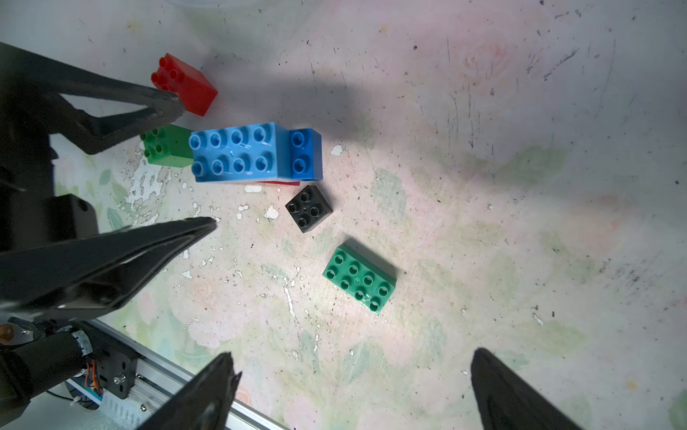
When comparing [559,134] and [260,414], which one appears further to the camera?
[260,414]

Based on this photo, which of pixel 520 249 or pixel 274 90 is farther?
pixel 274 90

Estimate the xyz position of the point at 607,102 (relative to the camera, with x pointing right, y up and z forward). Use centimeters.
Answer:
(19.8, 8.5, 18.4)

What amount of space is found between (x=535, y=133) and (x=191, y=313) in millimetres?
409

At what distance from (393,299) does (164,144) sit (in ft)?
0.893

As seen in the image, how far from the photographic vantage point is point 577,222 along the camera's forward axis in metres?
0.195

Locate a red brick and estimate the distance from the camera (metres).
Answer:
[186, 86], 0.238 metres

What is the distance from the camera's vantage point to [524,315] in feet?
0.695

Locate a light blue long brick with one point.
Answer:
[237,152]

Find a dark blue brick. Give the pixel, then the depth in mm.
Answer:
[305,152], 165 mm

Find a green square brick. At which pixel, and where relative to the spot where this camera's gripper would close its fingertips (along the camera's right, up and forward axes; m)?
(166, 146), offset (-0.184, 0.122, 0.150)

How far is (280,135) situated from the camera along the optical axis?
0.152 m

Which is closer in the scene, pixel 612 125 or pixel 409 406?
pixel 612 125

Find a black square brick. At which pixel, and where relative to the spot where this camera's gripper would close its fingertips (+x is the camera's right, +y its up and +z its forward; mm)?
[308,208], offset (-38, 63, 138)

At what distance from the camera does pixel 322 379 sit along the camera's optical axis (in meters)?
0.268

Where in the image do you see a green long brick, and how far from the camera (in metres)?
(358, 285), 0.228 metres

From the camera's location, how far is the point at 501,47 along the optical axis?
0.198m

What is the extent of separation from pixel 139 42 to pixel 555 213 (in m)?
0.475

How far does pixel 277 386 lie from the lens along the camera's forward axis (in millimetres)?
284

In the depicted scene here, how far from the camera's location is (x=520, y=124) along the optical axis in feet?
0.654

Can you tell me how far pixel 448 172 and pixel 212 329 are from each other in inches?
12.54

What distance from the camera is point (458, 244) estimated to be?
0.723 ft

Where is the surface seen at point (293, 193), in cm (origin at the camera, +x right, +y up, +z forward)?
(-5.6, 2.8, 25.7)
